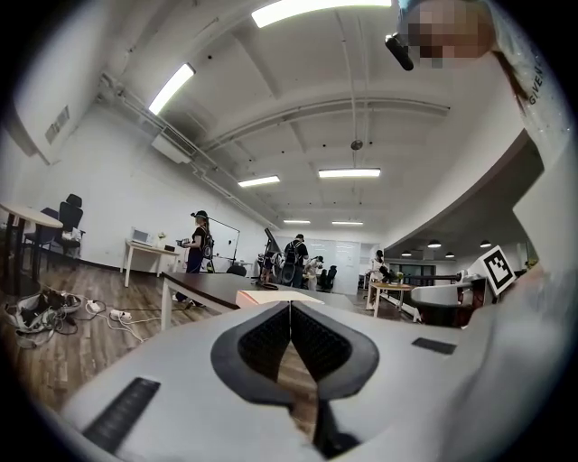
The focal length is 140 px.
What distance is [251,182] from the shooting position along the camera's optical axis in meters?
3.44

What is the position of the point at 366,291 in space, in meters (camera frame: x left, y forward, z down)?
(-3.625, 5.634, 2.875)

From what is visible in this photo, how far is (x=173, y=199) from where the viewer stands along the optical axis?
2908mm

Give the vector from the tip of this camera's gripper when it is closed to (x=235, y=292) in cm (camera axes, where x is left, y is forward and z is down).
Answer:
(33.3, 63.8, 31.8)

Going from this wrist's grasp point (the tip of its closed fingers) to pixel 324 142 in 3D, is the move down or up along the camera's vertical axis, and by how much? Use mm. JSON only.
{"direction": "up", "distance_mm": 2106}

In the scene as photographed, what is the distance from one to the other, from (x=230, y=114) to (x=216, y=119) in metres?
0.40

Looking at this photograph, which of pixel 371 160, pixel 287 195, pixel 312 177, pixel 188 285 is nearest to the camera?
pixel 188 285

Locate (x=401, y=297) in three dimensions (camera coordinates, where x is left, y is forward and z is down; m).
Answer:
(-3.008, 2.838, 1.781)

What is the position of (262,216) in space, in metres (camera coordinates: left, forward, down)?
(1.148, 5.711, -0.644)

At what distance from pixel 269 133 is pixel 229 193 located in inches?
85.34

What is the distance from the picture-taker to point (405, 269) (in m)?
6.11

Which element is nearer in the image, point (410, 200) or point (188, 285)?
point (188, 285)

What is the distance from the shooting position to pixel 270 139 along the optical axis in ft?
9.50

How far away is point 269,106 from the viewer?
6.343 feet

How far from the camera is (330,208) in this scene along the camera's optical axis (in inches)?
226.78

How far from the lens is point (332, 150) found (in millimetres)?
2932

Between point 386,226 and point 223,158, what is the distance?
687.2cm

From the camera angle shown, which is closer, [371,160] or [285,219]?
[371,160]

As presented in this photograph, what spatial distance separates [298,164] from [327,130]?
1.37 m

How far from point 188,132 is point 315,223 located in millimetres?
5827

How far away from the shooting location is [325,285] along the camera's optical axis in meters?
4.55

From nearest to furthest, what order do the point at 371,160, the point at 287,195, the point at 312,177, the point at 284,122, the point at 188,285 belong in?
the point at 188,285, the point at 284,122, the point at 371,160, the point at 312,177, the point at 287,195

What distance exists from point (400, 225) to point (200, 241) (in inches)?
216.71

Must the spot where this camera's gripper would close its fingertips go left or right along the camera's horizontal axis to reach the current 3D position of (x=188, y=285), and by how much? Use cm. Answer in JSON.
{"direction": "left", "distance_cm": 55.7}

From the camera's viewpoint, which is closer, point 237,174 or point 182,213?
point 182,213

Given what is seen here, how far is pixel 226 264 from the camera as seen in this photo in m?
4.43

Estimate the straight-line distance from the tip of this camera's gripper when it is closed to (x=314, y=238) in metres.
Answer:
6.28
